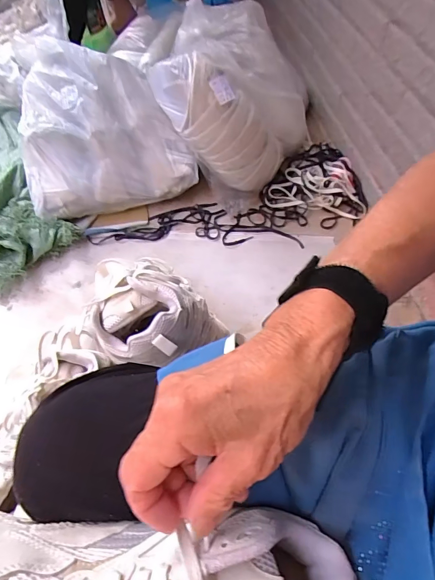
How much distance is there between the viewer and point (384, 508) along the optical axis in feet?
0.798

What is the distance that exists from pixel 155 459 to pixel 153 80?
1.021 m

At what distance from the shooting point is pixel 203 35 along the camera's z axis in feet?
3.214

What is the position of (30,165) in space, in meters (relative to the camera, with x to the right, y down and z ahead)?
(-0.453, -0.302, 0.951)

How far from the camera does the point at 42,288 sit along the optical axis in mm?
895

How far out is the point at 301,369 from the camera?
0.617 feet

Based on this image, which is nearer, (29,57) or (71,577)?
(71,577)

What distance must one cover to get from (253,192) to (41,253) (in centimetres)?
53.1

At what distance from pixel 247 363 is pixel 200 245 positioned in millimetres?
763

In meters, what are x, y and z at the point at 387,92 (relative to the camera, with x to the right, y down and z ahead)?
(0.338, -0.391, 0.795)

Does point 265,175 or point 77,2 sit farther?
point 77,2

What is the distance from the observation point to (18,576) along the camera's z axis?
0.630 ft

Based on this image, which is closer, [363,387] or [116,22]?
[363,387]

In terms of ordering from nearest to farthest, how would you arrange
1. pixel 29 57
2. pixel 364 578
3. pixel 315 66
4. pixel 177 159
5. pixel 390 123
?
1. pixel 364 578
2. pixel 390 123
3. pixel 177 159
4. pixel 315 66
5. pixel 29 57

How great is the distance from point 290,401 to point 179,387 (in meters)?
0.053

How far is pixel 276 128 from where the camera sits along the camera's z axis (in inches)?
39.44

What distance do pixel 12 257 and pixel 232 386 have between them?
868mm

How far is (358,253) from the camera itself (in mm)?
222

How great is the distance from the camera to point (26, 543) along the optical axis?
0.214 m

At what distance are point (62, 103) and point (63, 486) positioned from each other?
3.089 ft

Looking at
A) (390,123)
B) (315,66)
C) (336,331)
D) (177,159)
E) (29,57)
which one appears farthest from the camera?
(29,57)

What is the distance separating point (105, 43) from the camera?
1.543 m

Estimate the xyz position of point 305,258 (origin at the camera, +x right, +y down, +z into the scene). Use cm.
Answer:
(19.6, -6.9, 87.5)
